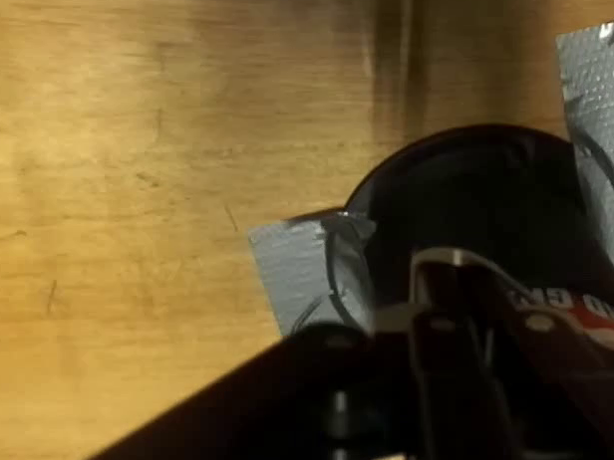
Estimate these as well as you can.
Operator: How far into the scene is the surface at <368, 421>, counting from the camera? Answer in m. Leave out the unit.
Robot: 0.123
Operator: camera to the surface at <160, 298> distance pls
Answer in m. Leave out the unit.
Robot: 0.286
Operator: Let me know the depth of the surface at <128, 62>. Answer in m. Leave out the unit.
Robot: 0.229
Operator: At what distance from the camera does the surface at <315, 301> appear? Answer in m. Leave out the unit.
Robot: 0.281
Operator: Camera-to-surface at <451, 262> range? Answer in m. Leave out the unit.
Robot: 0.157
Operator: From the camera, how far is the surface at <57, 15>? Answer in m. Leave out the unit.
Robot: 0.220
Operator: What's the depth of the surface at <149, 458> in this frame? Answer in m. Leave out the unit.
Robot: 0.094
